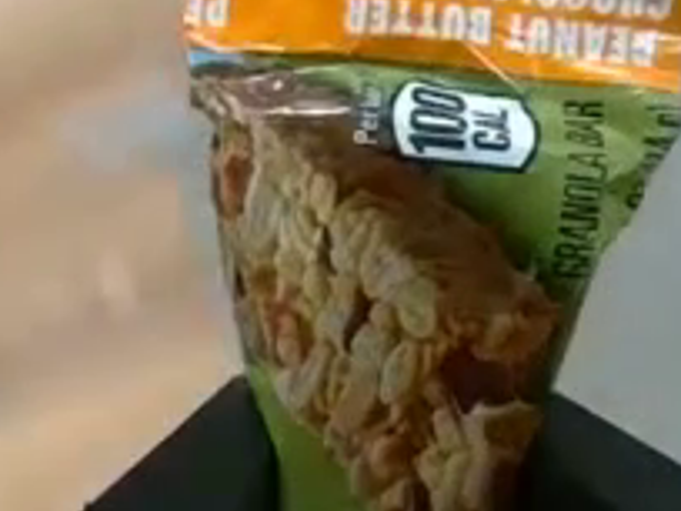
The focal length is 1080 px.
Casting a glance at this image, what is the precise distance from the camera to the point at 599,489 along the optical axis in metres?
0.081

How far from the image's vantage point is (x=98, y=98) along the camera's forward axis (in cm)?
32.8

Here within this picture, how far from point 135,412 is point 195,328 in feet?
0.109

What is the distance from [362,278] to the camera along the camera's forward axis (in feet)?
0.274

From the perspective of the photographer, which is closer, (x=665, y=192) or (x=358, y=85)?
(x=358, y=85)

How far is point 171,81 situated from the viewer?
321mm

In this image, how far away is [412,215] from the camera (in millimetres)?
84

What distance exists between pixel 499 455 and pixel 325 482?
14 mm

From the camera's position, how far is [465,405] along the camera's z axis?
0.082 meters

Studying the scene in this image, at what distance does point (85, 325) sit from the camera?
1.079ft

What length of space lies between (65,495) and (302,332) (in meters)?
0.268

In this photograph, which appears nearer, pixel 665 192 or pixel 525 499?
pixel 525 499

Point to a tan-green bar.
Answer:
[428,275]

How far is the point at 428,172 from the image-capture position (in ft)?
0.279

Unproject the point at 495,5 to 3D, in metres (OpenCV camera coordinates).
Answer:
(0.012, -0.020, 0.086)

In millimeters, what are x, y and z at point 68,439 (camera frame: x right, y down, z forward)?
(-84, 57, 332)
